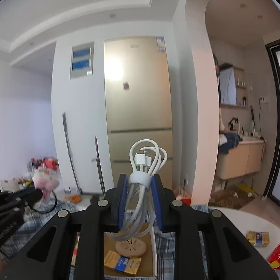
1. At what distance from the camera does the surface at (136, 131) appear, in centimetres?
103.9
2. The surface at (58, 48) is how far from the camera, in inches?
52.2
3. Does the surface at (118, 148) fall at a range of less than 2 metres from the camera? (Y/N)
Y.
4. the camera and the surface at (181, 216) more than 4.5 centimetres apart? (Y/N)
Y.
